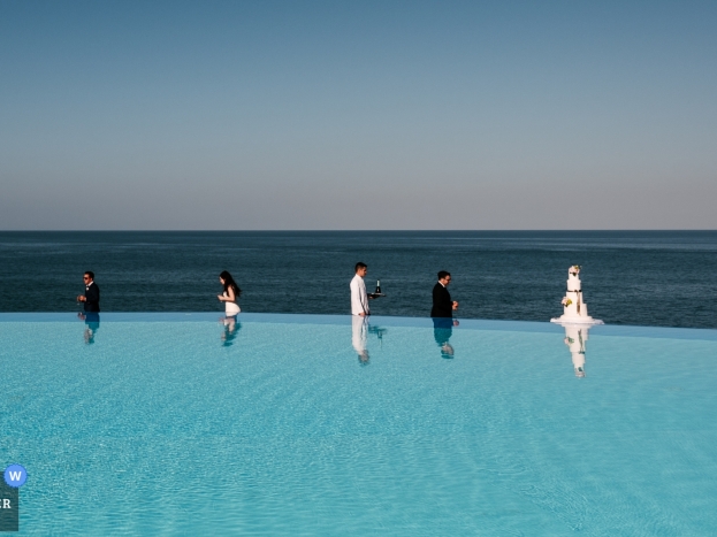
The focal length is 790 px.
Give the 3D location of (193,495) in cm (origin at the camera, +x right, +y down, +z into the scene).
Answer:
(-119, 165, 569)

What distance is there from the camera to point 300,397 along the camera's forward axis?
8.76 meters

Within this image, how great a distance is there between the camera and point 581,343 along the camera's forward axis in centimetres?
1244

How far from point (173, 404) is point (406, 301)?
42777mm

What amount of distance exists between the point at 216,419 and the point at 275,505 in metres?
2.42

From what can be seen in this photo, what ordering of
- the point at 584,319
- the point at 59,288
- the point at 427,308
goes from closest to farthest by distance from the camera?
1. the point at 584,319
2. the point at 427,308
3. the point at 59,288

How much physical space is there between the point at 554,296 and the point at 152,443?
49.4 m

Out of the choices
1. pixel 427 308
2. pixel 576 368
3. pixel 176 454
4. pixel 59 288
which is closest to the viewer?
pixel 176 454

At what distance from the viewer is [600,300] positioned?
170 feet

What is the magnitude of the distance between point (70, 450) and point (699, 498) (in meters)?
5.03

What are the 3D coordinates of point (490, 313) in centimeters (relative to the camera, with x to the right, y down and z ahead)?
(772, 262, 4607)

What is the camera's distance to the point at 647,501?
5.65m

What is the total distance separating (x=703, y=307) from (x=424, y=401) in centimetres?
4464

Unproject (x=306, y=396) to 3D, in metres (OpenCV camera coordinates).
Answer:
(-0.58, 1.43, 8.82)

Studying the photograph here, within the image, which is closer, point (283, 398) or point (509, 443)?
point (509, 443)

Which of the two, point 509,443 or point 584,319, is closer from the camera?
point 509,443

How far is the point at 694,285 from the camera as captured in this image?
6167 cm

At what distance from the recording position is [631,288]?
6008 centimetres

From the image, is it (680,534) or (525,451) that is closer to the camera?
(680,534)

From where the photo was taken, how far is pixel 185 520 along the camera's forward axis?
5235 mm

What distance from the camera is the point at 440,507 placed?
5.53 metres

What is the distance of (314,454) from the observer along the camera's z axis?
6.65 metres

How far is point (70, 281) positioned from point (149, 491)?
206ft
